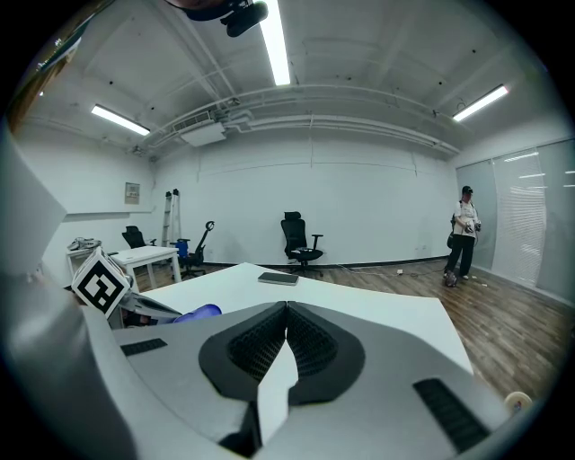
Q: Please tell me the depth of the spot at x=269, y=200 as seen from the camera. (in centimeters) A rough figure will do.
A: 258
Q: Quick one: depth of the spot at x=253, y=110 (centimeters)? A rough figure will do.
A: 206
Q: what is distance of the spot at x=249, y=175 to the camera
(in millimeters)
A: 2548
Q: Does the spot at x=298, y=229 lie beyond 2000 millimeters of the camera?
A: yep
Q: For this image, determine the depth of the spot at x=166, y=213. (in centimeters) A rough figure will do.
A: 262
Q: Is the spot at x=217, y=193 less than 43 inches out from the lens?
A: nope
